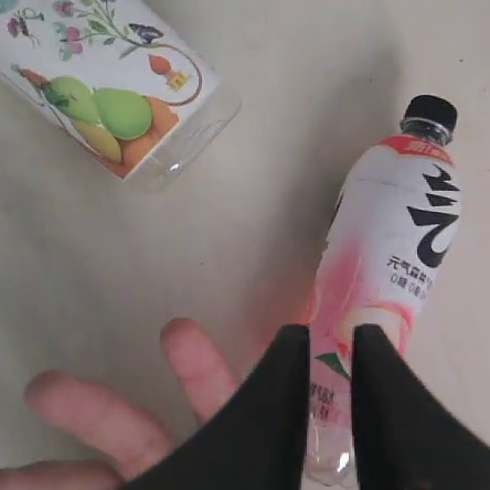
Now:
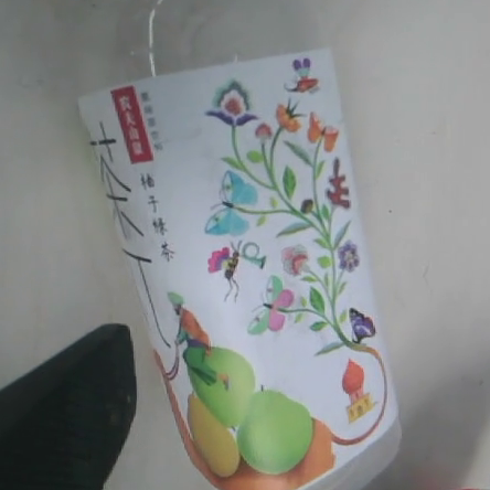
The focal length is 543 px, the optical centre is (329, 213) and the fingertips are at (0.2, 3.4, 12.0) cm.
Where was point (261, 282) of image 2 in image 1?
[49, 29]
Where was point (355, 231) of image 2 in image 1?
out of view
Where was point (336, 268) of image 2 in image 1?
[99, 3]
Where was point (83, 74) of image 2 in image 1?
out of view
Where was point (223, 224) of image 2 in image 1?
[1, 5]
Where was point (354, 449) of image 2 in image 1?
[190, 106]
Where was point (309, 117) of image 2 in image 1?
out of view
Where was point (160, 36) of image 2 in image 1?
out of view
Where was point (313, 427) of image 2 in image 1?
[148, 101]
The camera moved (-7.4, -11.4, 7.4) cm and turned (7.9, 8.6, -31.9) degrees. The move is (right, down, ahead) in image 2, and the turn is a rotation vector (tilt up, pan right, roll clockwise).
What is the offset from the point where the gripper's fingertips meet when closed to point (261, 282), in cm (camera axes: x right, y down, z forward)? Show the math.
In image 1: (49, 29)
Lens distortion: small
With the camera's turn undone = (49, 29) rotated by (-7.9, -8.6, 31.9) degrees = (88, -47)
Parallax in y = -47 - 282 = -329 px
Pixels from centre = -47 - 213 = -260 px
Depth = (focal length * move down - pixels from centre * move ahead) / parallax = (543 * (-11.4) - (-260) * 7.4) / (-329) = (-6190.2 - (-1924)) / (-329) = -4266.2 / (-329) = 13.0 cm
Right of the camera = (x - centre x) * depth / focal length = (261 - 329) * 13.0 / 543 = -1.6 cm
Down from the camera = (y - centre y) * depth / focal length = (282 - 213) * 13.0 / 543 = 1.7 cm
Offset = (right, down, depth) - fingertips = (-1.6, 1.7, 13.0) - (0.2, 3.4, 12.0) = (-1.8, -1.7, 1.0) cm
Would closing now pinch that exact spot? no
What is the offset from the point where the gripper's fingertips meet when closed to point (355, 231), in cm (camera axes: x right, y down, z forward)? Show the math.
In image 1: out of view, so can't triangulate
Estimated depth ~ 14.9 cm
Right of the camera = (x - centre x) * depth / focal length = (355 - 329) * 14.9 / 543 = 0.7 cm
Down from the camera = (y - centre y) * depth / focal length = (231 - 213) * 14.9 / 543 = 0.5 cm
Offset = (right, down, depth) - fingertips = (0.7, 0.5, 14.9) - (0.2, 3.4, 12.0) = (0.5, -2.9, 2.9) cm
Would closing now pinch that exact spot? no
